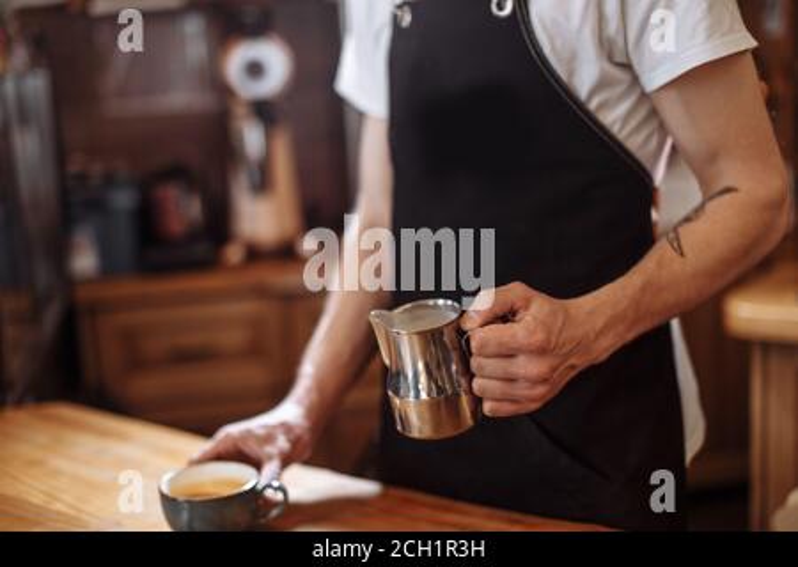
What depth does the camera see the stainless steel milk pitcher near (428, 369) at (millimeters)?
Roughly 1428 mm
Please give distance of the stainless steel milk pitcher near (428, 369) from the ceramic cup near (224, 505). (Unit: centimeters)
Roughly 24.2 cm
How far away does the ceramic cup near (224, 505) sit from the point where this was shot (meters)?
Roughly 1.517 m
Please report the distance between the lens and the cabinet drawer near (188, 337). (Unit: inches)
Roughly 110.3 in
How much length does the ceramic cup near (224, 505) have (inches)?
Roughly 4.6 in
